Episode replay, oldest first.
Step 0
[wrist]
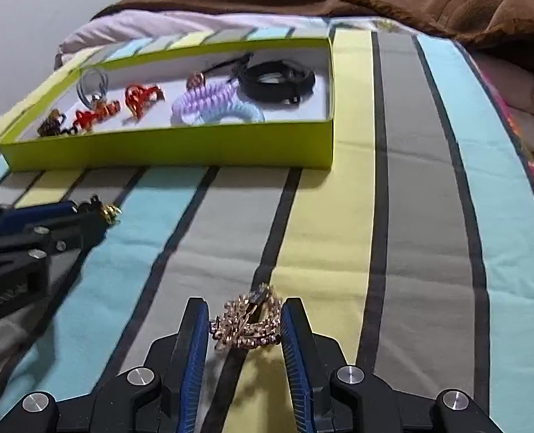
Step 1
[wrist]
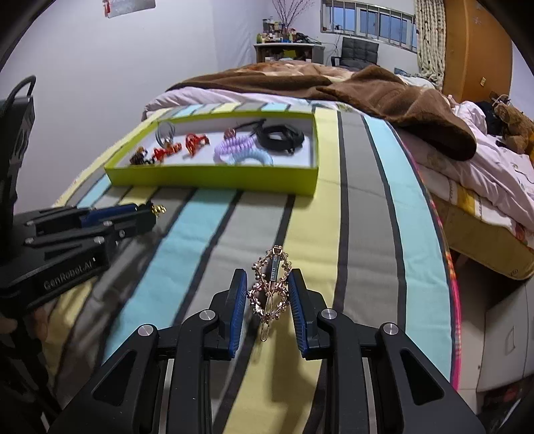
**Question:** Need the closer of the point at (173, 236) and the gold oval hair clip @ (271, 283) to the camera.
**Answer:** the gold oval hair clip @ (271, 283)

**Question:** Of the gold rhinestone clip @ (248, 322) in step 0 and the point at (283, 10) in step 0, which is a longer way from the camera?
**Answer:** the point at (283, 10) in step 0

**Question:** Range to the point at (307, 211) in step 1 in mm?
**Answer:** 183 mm

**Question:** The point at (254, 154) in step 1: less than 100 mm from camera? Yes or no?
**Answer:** no

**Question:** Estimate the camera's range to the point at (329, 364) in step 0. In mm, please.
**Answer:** 83 mm

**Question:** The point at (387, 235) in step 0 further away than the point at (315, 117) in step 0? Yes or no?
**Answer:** no

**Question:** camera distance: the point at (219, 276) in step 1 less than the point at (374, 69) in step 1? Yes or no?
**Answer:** yes

